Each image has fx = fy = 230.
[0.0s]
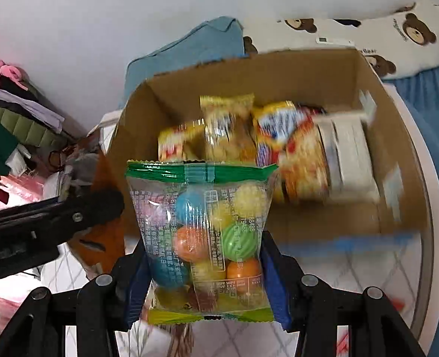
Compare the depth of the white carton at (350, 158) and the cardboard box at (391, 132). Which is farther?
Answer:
white carton
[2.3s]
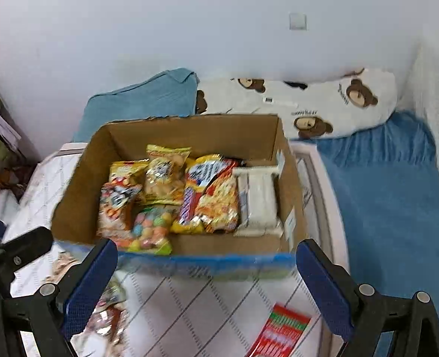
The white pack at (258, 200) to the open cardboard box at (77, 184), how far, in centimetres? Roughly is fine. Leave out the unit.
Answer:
31
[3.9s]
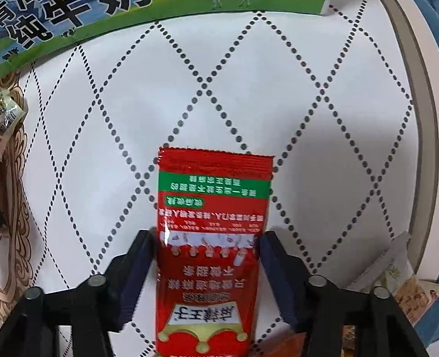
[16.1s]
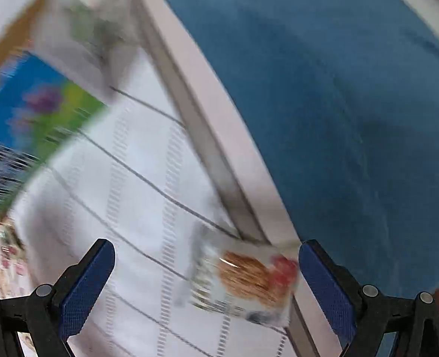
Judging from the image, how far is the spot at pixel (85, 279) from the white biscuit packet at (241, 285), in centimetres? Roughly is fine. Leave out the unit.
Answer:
12
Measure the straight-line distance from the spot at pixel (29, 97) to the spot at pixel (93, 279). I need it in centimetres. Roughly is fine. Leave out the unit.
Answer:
17
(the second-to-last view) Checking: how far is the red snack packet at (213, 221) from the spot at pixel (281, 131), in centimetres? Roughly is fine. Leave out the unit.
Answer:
6
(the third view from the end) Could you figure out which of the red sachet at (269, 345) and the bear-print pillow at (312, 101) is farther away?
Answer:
bear-print pillow
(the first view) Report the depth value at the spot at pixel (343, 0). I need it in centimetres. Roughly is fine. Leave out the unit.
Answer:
66
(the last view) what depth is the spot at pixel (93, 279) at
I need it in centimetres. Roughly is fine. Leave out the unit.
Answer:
8
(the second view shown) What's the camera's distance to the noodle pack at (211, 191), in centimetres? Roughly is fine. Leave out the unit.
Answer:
39
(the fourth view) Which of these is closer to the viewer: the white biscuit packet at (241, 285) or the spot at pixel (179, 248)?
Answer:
white biscuit packet at (241, 285)
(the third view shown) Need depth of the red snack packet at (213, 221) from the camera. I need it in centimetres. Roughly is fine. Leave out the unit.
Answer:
12
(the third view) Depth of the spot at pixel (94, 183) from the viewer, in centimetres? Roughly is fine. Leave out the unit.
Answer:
14
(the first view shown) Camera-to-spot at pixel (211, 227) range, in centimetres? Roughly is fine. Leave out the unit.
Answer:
10
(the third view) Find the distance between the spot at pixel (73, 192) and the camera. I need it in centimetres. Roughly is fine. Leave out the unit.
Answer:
14
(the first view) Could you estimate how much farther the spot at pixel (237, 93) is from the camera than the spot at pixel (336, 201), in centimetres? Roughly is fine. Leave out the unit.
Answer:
9
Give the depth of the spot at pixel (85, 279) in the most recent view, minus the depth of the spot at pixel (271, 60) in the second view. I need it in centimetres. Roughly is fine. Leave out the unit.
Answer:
-91
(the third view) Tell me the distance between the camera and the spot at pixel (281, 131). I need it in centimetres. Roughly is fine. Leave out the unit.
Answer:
13
